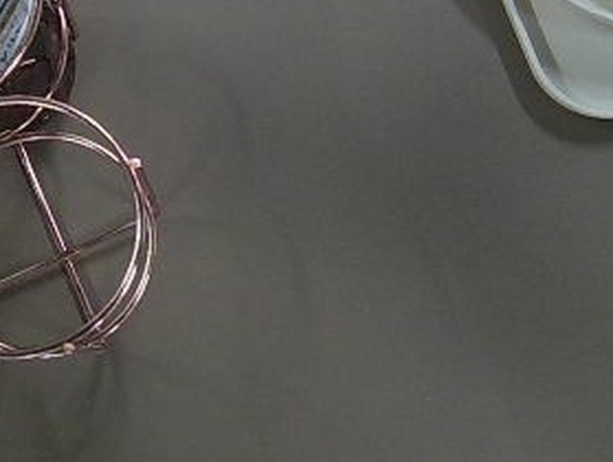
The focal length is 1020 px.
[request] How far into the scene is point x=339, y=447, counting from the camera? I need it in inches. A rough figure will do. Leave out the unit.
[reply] 17
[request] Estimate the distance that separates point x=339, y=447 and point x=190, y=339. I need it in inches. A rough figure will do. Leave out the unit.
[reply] 3
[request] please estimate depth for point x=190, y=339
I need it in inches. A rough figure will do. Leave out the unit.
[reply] 17
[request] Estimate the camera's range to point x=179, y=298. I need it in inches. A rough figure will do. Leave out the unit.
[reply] 17
